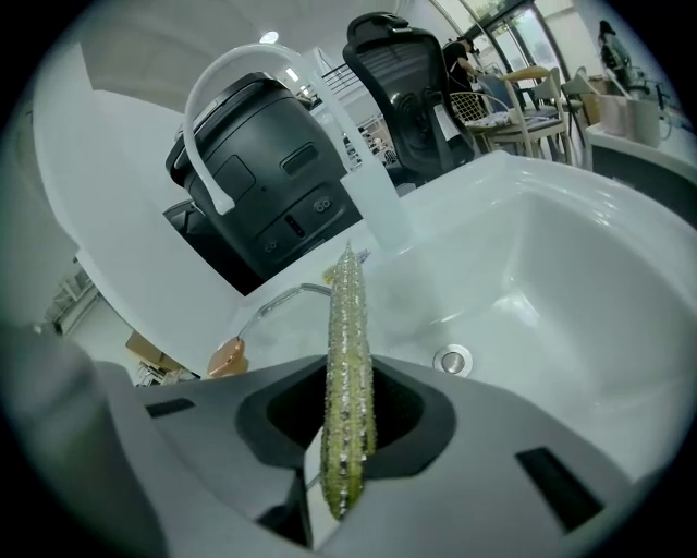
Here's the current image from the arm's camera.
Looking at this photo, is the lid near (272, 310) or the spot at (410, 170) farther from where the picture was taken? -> The spot at (410, 170), I'd say.
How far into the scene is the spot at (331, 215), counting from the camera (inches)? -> It's about 21.1 in away.
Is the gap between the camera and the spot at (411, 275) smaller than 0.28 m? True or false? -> True
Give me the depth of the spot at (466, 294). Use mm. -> Estimated at 229 mm.
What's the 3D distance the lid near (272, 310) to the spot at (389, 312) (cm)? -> approx 22.8 cm
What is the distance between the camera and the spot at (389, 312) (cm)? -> 25.2 cm.
